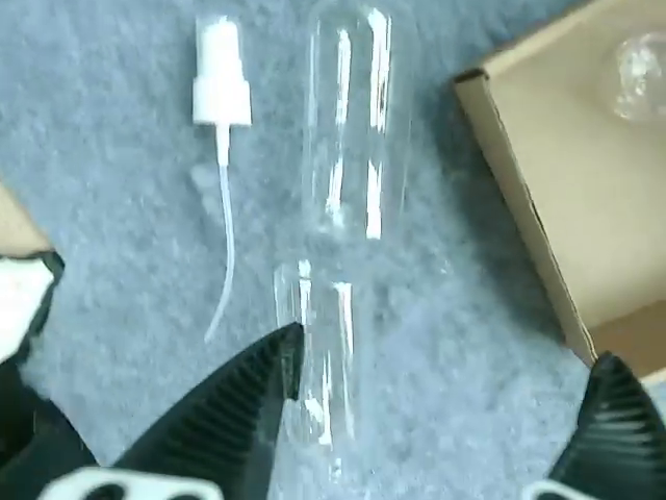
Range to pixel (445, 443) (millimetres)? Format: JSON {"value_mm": 253}
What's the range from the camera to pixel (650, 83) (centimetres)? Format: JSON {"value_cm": 19.9}
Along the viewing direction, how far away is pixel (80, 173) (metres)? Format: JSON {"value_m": 0.209}
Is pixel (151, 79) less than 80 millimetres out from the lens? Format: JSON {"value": false}
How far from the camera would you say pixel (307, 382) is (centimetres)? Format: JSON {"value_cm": 24.2}
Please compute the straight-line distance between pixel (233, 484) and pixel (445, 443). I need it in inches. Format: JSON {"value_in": 7.9}
